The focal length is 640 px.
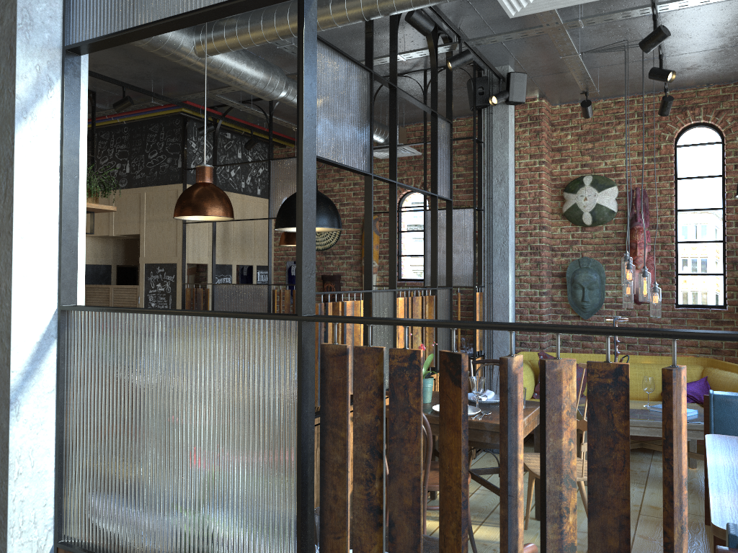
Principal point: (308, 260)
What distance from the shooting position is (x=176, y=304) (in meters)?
7.00

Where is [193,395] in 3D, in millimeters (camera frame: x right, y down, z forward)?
(-251, 297, 1391)

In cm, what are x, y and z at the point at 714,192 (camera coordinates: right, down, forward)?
(385, -64, 603)

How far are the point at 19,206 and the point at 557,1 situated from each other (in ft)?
9.07

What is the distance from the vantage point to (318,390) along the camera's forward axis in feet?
10.1

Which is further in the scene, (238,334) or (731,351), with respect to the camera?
(731,351)

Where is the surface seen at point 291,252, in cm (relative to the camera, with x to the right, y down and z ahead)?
(-23, -10, 833)

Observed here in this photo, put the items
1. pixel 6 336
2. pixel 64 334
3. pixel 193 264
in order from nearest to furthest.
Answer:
1. pixel 6 336
2. pixel 64 334
3. pixel 193 264

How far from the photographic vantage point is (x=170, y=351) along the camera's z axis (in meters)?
1.43

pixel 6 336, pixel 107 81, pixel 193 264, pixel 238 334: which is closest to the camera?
pixel 238 334

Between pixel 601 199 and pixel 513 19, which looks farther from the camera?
pixel 601 199

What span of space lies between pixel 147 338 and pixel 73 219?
41 cm

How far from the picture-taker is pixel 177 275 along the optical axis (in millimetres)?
6988

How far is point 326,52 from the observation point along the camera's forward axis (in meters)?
3.21

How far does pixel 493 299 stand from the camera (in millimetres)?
5452

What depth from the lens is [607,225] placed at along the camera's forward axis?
6.39m

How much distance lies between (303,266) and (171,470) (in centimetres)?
57

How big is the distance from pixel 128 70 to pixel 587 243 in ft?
15.6

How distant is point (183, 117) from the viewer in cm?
703

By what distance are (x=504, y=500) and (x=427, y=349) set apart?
3.39 metres

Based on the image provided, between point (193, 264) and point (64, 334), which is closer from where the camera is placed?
point (64, 334)

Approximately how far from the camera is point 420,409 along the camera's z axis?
1129mm

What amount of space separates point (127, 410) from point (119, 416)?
0.03 m
